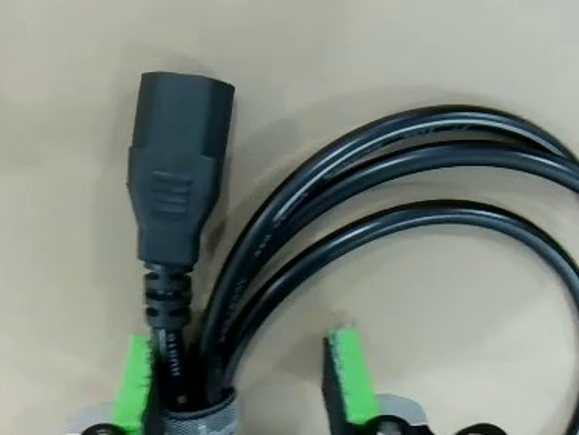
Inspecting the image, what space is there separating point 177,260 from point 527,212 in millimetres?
96

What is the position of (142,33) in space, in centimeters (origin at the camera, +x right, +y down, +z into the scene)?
(-3.6, -4.6, 13.0)

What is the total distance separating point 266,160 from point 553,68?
83mm

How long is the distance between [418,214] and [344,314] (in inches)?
1.35

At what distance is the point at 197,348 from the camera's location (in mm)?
142

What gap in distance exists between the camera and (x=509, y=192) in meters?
0.14

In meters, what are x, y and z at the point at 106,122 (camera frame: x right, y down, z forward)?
(-0.046, -0.024, 0.135)

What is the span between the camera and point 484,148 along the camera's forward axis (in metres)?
0.14

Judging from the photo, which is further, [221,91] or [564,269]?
[564,269]

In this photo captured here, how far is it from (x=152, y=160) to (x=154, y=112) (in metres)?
0.01

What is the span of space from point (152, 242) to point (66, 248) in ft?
0.11

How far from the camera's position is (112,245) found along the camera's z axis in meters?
0.14

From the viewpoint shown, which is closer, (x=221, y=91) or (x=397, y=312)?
(x=221, y=91)

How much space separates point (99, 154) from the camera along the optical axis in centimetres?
13.7

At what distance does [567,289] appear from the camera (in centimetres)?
15.3

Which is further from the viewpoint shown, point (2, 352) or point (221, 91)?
point (2, 352)

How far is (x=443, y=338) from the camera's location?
0.15 meters

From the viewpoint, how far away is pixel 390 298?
15.0 cm

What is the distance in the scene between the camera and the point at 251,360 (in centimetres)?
15.2

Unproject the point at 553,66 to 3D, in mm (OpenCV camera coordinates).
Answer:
(73, -41, 138)

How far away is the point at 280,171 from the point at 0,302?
0.291 ft
